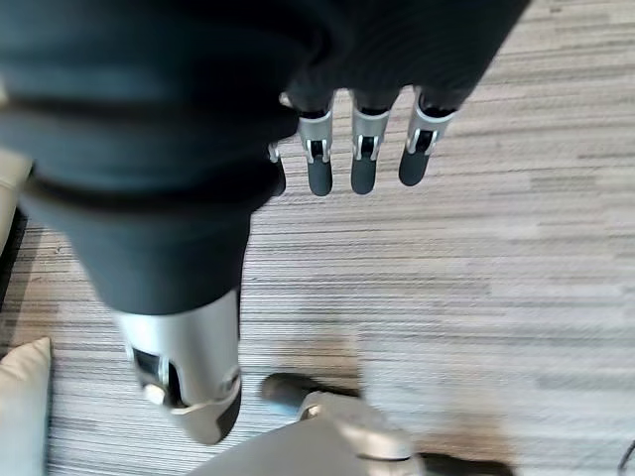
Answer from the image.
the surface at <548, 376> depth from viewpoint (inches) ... 19.8
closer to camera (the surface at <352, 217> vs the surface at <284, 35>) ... surface at <284, 35>
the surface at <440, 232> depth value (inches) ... 23.3
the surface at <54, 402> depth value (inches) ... 25.0
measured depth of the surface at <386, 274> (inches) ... 23.2
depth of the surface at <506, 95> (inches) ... 25.3
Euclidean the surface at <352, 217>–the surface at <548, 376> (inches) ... 16.5
